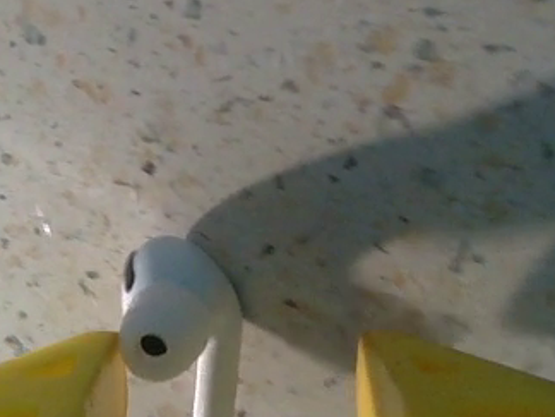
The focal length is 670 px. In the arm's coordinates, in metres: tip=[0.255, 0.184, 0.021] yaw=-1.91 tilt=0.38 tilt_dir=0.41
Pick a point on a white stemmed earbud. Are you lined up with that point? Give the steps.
White stemmed earbud: pixel (179, 325)
Spot straight below the gripper: (259, 325)
Offset right in the image ≈ -0.008 m
Offset up in the image ≈ 0.006 m
Image right, in the arm's axes = (cos(yaw), sin(yaw)) = (cos(-1.91), sin(-1.91)) = (-0.333, -0.943)
Image up, in the arm's axes = (-sin(yaw), cos(yaw)) = (0.943, -0.333)
Move = offset right × image right + offset up × image up = -0.008 × (-0.333, -0.943) + 0.006 × (0.943, -0.333) = (0.008, 0.006) m
Target = tip + move = (0.255, 0.184) + (0.008, 0.006) = (0.263, 0.190) m
Length of the move = √(0.008² + 0.006²) = 0.010 m
Lined up (within 0.02 m)? 0.010 < 0.02, so yes
